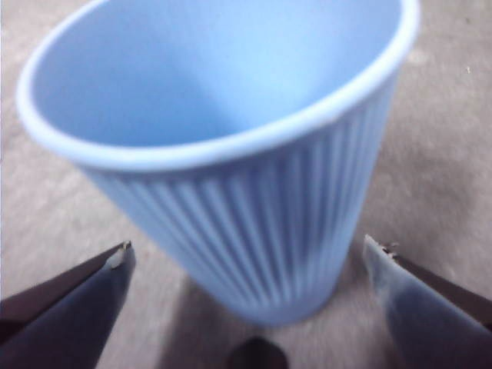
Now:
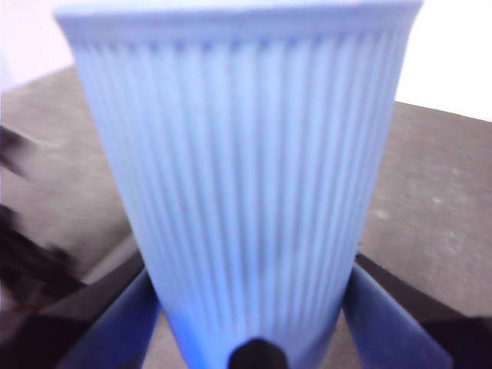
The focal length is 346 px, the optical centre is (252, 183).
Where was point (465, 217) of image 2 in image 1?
out of view
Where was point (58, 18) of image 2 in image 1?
moved
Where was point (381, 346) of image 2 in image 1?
on the gripper
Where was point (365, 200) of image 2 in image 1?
moved
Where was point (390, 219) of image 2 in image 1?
[442, 67]
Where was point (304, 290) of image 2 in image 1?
moved
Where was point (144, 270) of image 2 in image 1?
on the gripper
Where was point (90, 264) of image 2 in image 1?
out of view
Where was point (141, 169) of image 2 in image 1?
moved
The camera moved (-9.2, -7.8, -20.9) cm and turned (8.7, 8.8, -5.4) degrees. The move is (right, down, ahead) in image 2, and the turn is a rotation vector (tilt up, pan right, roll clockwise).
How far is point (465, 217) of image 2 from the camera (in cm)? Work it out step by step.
Same point in image 1: out of view, so can't triangulate
Depth ~ 46.8 cm
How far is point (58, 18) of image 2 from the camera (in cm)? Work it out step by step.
Same point in image 1: it moved, so can't triangulate
Depth ~ 5.4 cm
